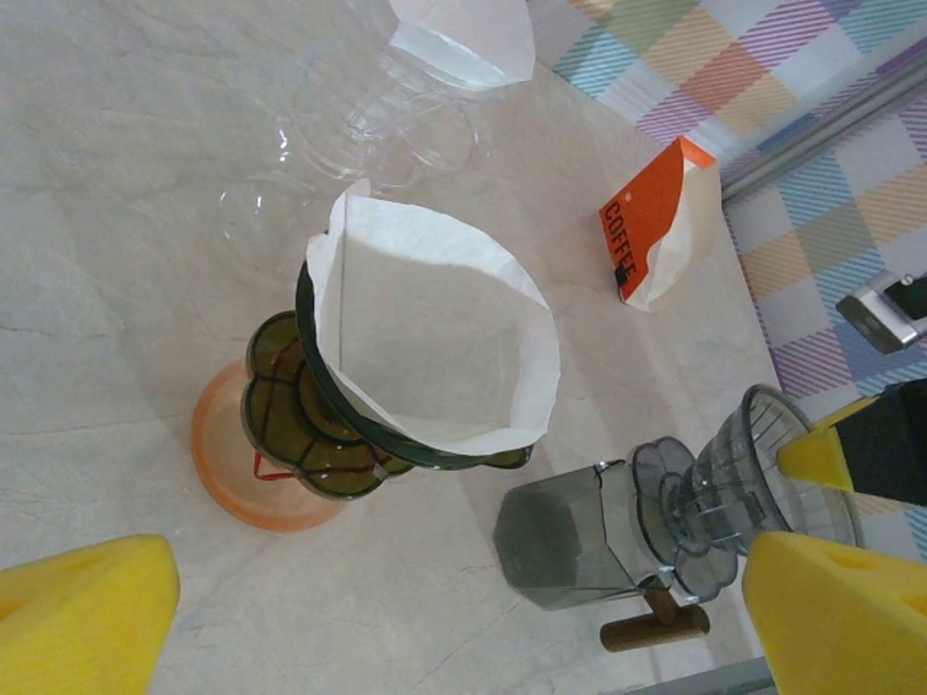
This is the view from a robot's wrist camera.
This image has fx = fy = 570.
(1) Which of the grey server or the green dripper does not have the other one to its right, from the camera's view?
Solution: The grey server
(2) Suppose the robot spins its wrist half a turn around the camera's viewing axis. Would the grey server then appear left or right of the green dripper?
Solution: Left
